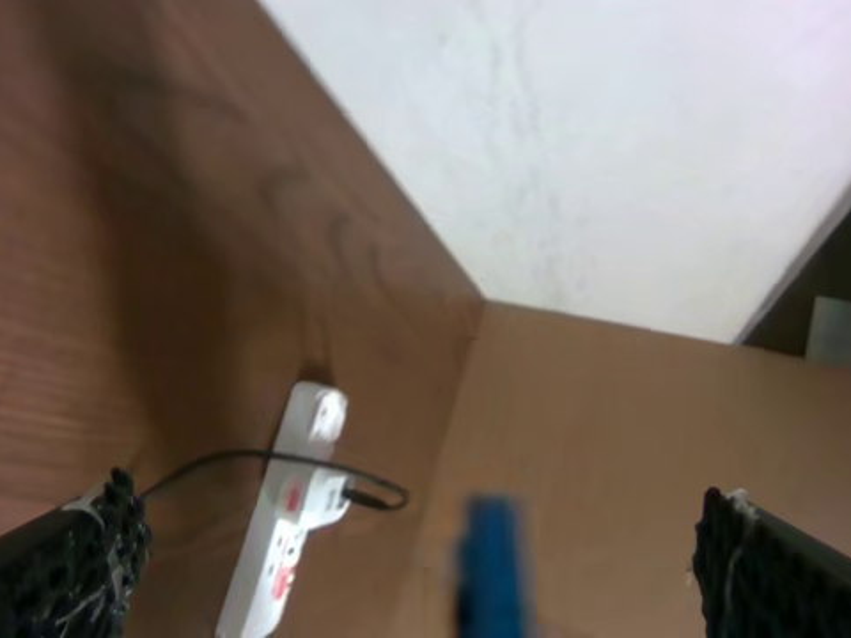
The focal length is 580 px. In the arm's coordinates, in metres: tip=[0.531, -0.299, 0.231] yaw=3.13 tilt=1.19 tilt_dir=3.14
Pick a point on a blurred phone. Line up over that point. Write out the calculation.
Blurred phone: pixel (490, 559)
Where the gripper would land: left of the picture
Gap right in the picture: about -0.011 m, after correcting for the viewing angle (in raw pixels, the point is right of the landing spot)
Gap up in the picture: about 0.010 m
Picture right, in the arm's axes = (cos(yaw), sin(yaw)) = (cos(3.13), sin(3.13)) = (-1.000, 0.012)
Picture up, in the arm's axes = (-sin(yaw), cos(yaw)) = (-0.012, -1.000)
Move = gap right * picture right + gap up * picture up = -0.011 * (-1.000, 0.012) + 0.010 * (-0.012, -1.000) = (0.011, -0.010) m
New position = tip + move = (0.531, -0.299) + (0.011, -0.010) = (0.542, -0.309) m
Length of the move = sqrt(0.011^2 + (-0.010)^2) = 0.015 m
Lined up already (within 0.02 m)? 0.015 < 0.02, so yes
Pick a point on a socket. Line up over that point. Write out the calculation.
Socket: pixel (291, 516)
Where the gripper would land: left of the picture
Gap right in the picture: about 0.196 m
Gap up in the picture: about -0.246 m
Picture right, in the arm's axes = (cos(yaw), sin(yaw)) = (cos(3.13), sin(3.13)) = (-1.000, 0.012)
Picture up, in the arm's axes = (-sin(yaw), cos(yaw)) = (-0.012, -1.000)
Move = gap right * picture right + gap up * picture up = 0.196 * (-1.000, 0.012) + (-0.246) * (-0.012, -1.000) = (-0.193, 0.248) m
New position = tip + move = (0.531, -0.299) + (-0.193, 0.248) = (0.338, -0.051) m
Length of the move = sqrt((-0.193)^2 + 0.248^2) = 0.314 m
Lined up already (within 0.02 m)? 0.314 >= 0.02, so no
